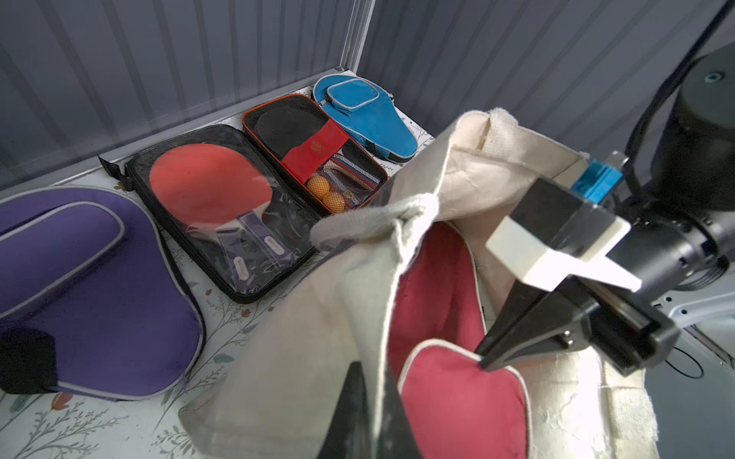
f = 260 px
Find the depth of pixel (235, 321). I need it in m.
I'd say 0.336 meters.
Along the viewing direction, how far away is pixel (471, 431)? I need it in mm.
176 millimeters from the camera.
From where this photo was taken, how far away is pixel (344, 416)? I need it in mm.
Looks like 68 millimeters.
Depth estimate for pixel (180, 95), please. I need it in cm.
It's roughly 43.8 centimeters from the lens.
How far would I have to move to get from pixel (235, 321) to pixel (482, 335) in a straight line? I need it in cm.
It comes to 29.6 centimeters.
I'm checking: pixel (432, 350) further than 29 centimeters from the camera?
No
